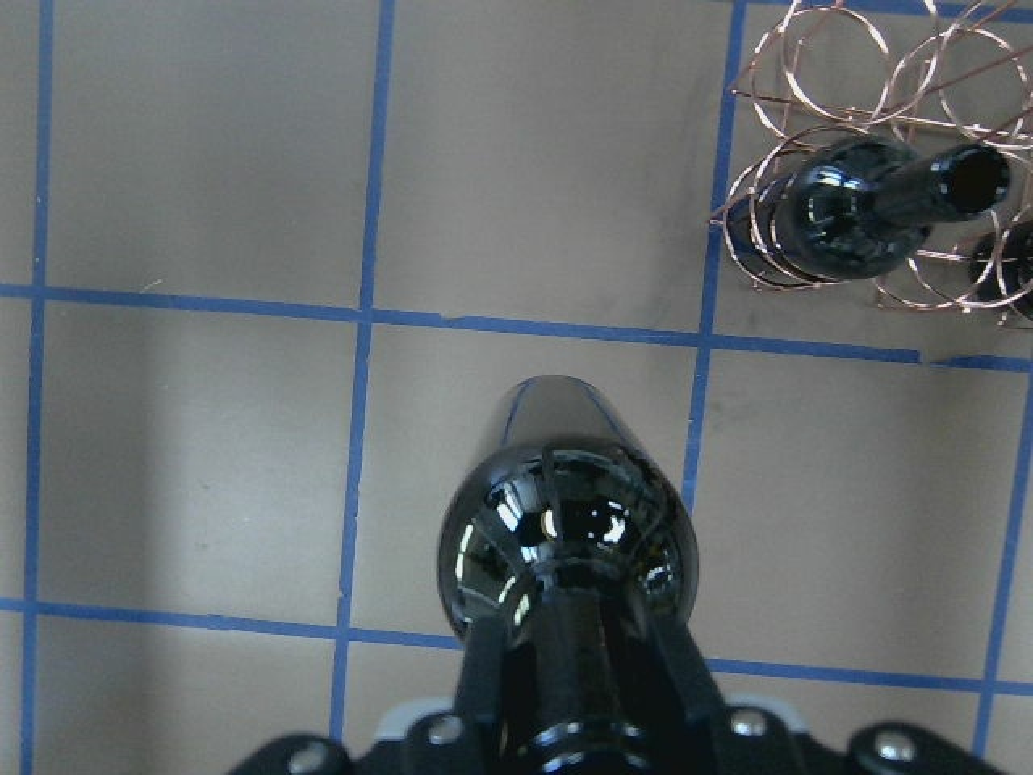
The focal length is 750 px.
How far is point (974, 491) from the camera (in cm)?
54.5
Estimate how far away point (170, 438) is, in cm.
55.6
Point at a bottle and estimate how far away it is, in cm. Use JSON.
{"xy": [841, 218], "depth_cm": 35.8}
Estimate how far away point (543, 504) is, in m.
0.194
